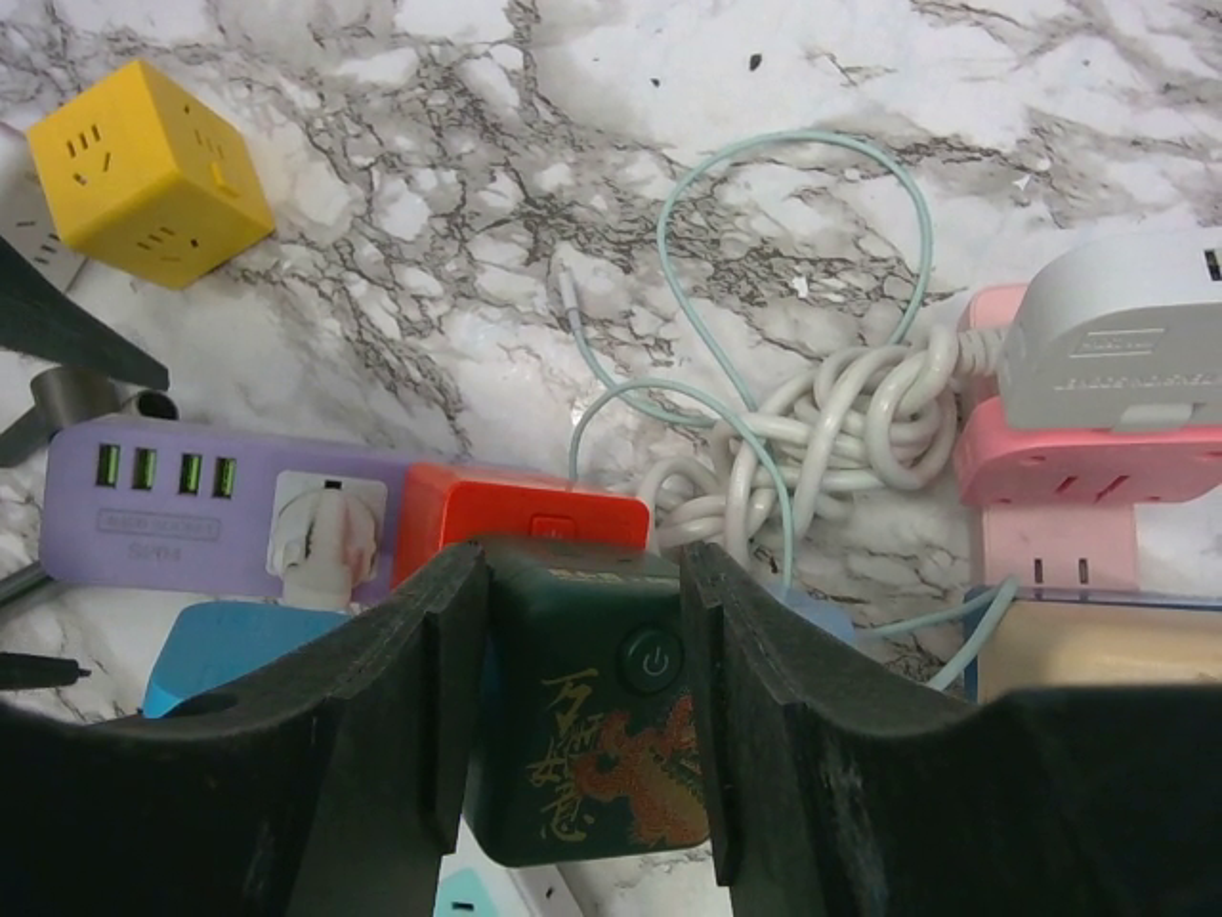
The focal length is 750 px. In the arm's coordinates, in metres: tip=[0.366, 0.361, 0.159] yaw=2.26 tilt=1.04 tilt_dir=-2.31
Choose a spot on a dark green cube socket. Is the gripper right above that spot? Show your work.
Dark green cube socket: at (583, 707)
Spot straight below the gripper: (585, 561)
Error right in the picture ≈ 0.003 m
Error up in the picture ≈ -0.027 m
Picture right, in the arm's axes = (cos(yaw), sin(yaw)) = (cos(2.26), sin(2.26)) = (-0.636, 0.772)
Picture up, in the arm's axes = (-sin(yaw), cos(yaw)) = (-0.772, -0.636)
Move = error right × picture right + error up × picture up = 0.003 × (-0.636, 0.772) + (-0.027) × (-0.772, -0.636) = (0.019, 0.019) m
Target = tip + move = (0.366, 0.361) + (0.019, 0.019) = (0.385, 0.380) m
Distance to move = √(0.019² + 0.019²) = 0.027 m
Lined up (within 0.02 m)? 0.027 ≥ 0.02, so no
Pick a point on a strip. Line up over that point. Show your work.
Strip: at (163, 507)
Spot straight below the gripper: (585, 561)
Error right in the picture ≈ -0.143 m
Error up in the picture ≈ 0.018 m
Picture right, in the arm's axes = (cos(yaw), sin(yaw)) = (cos(2.26), sin(2.26)) = (-0.636, 0.772)
Picture up, in the arm's axes = (-sin(yaw), cos(yaw)) = (-0.772, -0.636)
Move = error right × picture right + error up × picture up = -0.143 × (-0.636, 0.772) + 0.018 × (-0.772, -0.636) = (0.077, -0.122) m
Target = tip + move = (0.366, 0.361) + (0.077, -0.122) = (0.443, 0.239) m
Distance to move = √(0.077² + (-0.122)²) = 0.144 m
Lined up to begin with (within 0.02 m)? 0.144 ≥ 0.02, so no
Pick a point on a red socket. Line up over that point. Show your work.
Red socket: at (526, 512)
Spot straight below the gripper: (585, 561)
Error right in the picture ≈ -0.025 m
Error up in the picture ≈ 0.013 m
Picture right, in the arm's axes = (cos(yaw), sin(yaw)) = (cos(2.26), sin(2.26)) = (-0.636, 0.772)
Picture up, in the arm's axes = (-sin(yaw), cos(yaw)) = (-0.772, -0.636)
Move = error right × picture right + error up × picture up = -0.025 × (-0.636, 0.772) + 0.013 × (-0.772, -0.636) = (0.006, -0.028) m
Target = tip + move = (0.366, 0.361) + (0.006, -0.028) = (0.372, 0.333) m
Distance to move = √(0.006² + (-0.028)²) = 0.029 m
Lined up to begin with (within 0.02 m)? 0.029 ≥ 0.02, so no
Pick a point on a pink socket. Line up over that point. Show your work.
Pink socket: at (1089, 478)
Spot straight below the gripper: (585, 561)
Error right in the picture ≈ 0.122 m
Error up in the picture ≈ 0.022 m
Picture right, in the arm's axes = (cos(yaw), sin(yaw)) = (cos(2.26), sin(2.26)) = (-0.636, 0.772)
Picture up, in the arm's axes = (-sin(yaw), cos(yaw)) = (-0.772, -0.636)
Move = error right × picture right + error up × picture up = 0.122 × (-0.636, 0.772) + 0.022 × (-0.772, -0.636) = (-0.095, 0.080) m
Target = tip + move = (0.366, 0.361) + (-0.095, 0.080) = (0.271, 0.441) m
Distance to move = √((-0.095)² + 0.080²) = 0.124 m
Lined up to begin with (within 0.02 m)? 0.124 ≥ 0.02, so no
